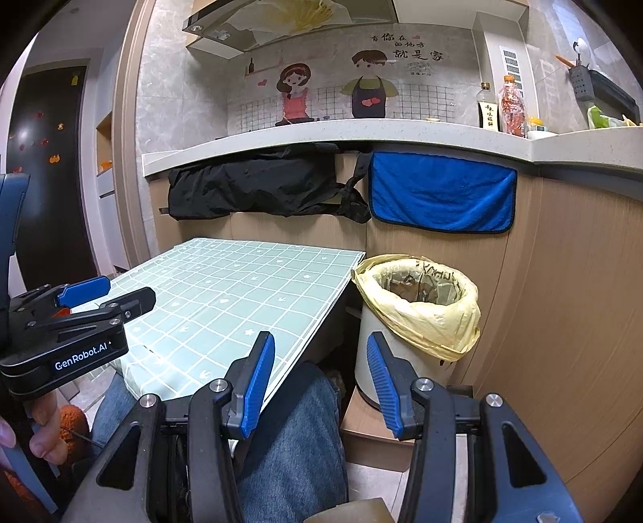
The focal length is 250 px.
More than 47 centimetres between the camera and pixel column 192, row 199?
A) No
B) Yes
B)

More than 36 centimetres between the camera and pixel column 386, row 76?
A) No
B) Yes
B)

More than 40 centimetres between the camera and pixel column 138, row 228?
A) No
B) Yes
B)

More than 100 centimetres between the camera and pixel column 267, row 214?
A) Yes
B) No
B)

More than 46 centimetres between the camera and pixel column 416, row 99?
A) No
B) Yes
B)

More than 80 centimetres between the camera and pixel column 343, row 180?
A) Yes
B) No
B)

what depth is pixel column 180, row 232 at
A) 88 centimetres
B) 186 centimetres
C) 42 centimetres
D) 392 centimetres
A)

